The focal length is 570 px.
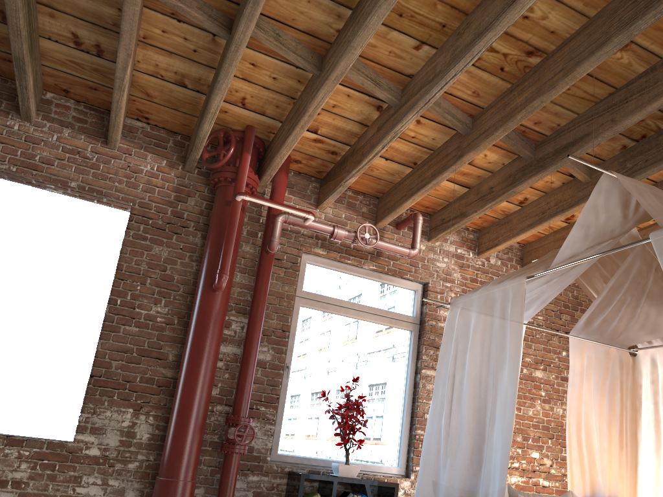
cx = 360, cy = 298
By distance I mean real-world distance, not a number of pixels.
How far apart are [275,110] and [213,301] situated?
1.49 meters

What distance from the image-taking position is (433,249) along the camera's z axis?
5567 millimetres

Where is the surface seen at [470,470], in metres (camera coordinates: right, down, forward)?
(0.65, 1.00, 3.32)

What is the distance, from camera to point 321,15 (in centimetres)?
335

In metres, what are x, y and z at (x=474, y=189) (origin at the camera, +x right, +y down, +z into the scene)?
(1.00, -0.95, 5.00)

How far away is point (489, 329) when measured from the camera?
3.45 meters

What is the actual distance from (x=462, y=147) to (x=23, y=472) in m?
3.75

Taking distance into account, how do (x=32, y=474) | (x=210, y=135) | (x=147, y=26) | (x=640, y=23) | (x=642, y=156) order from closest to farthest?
(x=640, y=23) → (x=147, y=26) → (x=32, y=474) → (x=642, y=156) → (x=210, y=135)

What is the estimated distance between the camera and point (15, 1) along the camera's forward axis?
10.2 feet

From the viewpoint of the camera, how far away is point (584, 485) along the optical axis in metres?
4.17

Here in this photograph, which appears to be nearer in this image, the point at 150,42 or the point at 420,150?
the point at 150,42

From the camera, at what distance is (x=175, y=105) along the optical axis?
4.31 m

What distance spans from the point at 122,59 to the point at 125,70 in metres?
0.09

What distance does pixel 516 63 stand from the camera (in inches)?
141

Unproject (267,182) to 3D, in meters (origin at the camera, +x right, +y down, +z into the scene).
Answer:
(-0.77, -0.95, 4.73)

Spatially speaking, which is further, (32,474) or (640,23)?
(32,474)

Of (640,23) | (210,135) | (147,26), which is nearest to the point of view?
(640,23)

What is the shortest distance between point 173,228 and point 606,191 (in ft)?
10.3

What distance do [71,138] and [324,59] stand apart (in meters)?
2.09

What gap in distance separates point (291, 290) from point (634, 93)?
9.48 feet

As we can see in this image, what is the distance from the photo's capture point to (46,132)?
4248mm

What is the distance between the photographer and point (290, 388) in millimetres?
4773

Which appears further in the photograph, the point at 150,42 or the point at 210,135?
the point at 210,135
